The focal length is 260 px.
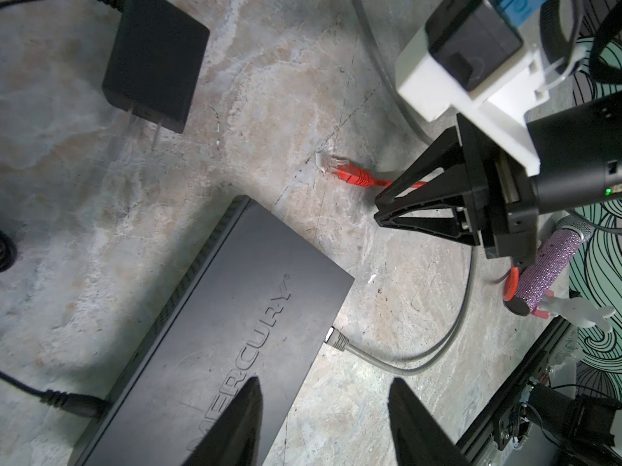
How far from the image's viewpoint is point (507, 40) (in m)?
0.10

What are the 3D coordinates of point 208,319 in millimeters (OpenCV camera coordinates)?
(-58, 46, 150)

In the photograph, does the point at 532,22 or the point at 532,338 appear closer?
the point at 532,22

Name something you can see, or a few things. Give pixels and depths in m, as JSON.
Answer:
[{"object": "switch", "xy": [215, 335], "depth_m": 0.153}]

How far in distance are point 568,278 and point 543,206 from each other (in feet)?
2.13

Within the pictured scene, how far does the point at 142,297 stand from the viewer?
0.512ft

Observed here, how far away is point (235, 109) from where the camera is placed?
0.569 feet

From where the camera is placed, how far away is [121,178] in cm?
14.7

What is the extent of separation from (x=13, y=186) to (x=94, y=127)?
0.04 m

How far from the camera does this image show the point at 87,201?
5.56 inches

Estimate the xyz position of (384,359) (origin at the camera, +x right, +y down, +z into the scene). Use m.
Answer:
(0.076, 0.122, 0.264)

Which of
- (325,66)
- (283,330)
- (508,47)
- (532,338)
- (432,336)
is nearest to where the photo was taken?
(508,47)

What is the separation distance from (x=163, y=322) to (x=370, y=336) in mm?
181

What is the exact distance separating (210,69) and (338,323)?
0.653 feet

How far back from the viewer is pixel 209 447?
6.4 centimetres

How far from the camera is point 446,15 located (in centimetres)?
10.9

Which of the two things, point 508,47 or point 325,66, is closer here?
point 508,47

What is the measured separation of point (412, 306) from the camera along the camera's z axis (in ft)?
0.91
